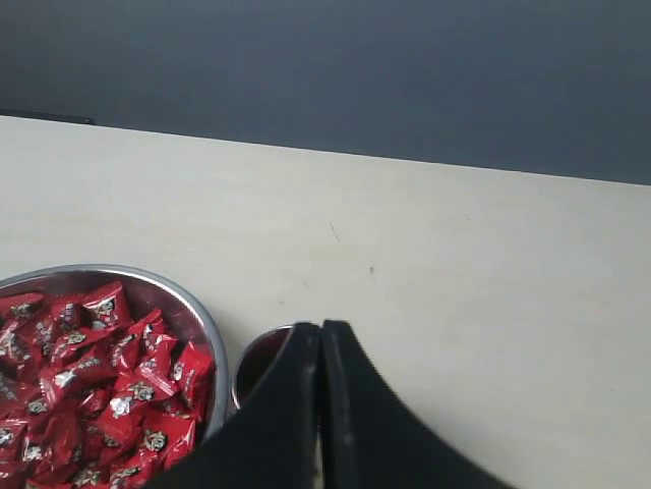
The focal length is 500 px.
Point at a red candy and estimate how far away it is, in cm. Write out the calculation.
Position in the image: (107, 306)
Edge pixels: (100, 287), (111, 326)
Size in the image = sqrt((111 - 100)^2 + (326 - 287)^2) = 41 px
Real size: about 3.0 cm
Depth = focal length * real size / size in the image = 500 * 3.0 / 41 = 36.6 cm
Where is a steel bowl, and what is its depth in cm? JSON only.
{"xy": [148, 290], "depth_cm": 37.1}
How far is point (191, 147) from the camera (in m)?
0.588
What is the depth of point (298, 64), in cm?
78.1
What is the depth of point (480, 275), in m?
0.433
